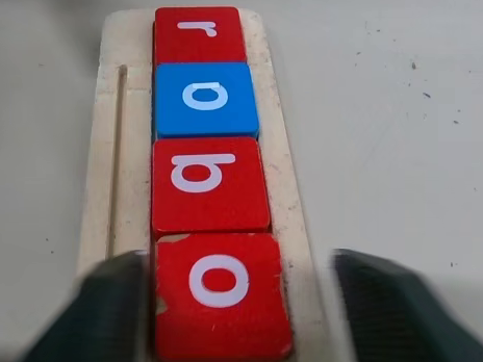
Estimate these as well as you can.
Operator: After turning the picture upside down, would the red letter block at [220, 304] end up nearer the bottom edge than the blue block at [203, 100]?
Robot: no
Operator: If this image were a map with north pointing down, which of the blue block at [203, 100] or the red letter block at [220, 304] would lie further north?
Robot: the red letter block
